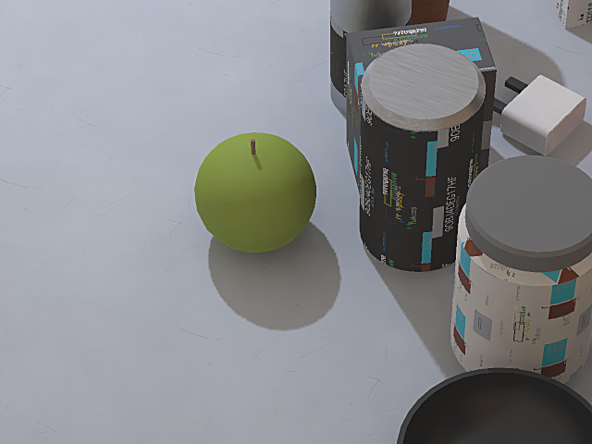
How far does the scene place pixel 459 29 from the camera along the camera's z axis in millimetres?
1018

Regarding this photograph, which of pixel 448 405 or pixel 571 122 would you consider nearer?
pixel 448 405

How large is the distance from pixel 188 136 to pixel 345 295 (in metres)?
0.16

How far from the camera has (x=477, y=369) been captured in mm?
928

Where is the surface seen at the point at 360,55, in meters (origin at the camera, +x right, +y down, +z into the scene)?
(0.036, -0.094, 1.006)

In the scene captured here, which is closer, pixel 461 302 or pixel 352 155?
pixel 461 302

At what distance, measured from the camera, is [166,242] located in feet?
3.39

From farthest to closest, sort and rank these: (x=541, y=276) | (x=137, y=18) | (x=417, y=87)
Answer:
(x=137, y=18)
(x=417, y=87)
(x=541, y=276)

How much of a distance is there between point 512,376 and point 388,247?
0.12m

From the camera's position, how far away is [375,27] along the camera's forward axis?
1041 mm

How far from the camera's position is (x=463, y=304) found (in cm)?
92.8

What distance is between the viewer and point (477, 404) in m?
0.93

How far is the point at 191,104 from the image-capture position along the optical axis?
1110 mm

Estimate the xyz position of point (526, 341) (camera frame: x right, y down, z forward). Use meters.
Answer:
(0.118, 0.061, 0.917)

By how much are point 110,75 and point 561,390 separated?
375mm

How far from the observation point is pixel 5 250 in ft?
3.39

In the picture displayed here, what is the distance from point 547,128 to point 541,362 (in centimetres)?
18.5
